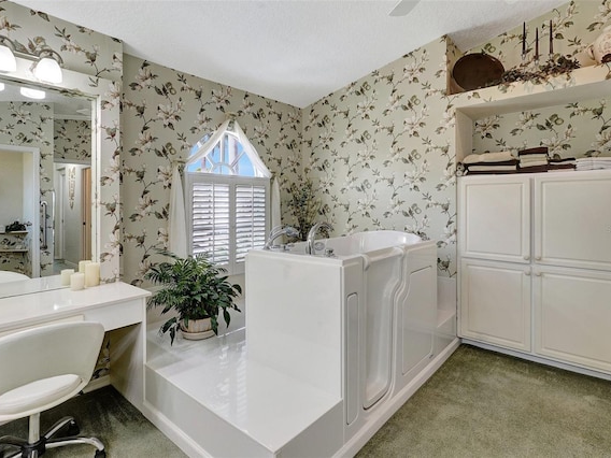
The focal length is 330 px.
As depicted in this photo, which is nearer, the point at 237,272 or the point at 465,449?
the point at 465,449

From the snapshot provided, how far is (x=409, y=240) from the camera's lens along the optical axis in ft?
10.5

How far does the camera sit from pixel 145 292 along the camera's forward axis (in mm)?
2087

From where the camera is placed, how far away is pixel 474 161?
2.99 metres

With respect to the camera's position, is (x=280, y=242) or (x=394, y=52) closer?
(x=394, y=52)

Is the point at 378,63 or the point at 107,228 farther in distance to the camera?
the point at 378,63

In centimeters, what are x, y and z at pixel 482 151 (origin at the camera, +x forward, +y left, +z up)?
(334, -176, 78)

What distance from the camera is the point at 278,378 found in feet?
6.28

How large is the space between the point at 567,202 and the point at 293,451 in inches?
101

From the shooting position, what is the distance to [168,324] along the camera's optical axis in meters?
2.36

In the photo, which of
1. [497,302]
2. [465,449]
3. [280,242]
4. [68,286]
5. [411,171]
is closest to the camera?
[465,449]

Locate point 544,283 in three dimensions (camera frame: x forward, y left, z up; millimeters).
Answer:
(2667, -1893, -430)

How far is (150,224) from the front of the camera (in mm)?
2820

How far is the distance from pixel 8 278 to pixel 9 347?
95cm

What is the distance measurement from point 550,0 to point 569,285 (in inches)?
92.3

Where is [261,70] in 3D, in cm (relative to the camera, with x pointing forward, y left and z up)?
(320, 42, 153)

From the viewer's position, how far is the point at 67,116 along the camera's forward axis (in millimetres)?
2204

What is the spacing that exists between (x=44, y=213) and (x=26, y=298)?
0.53 m

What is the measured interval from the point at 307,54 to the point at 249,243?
6.47 feet

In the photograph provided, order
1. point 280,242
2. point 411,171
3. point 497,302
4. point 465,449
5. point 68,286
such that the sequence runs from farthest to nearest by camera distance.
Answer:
point 280,242 > point 411,171 > point 497,302 > point 68,286 > point 465,449

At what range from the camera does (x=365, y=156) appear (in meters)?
3.77

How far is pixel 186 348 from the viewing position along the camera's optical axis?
2.32 metres

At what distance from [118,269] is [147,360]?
737mm
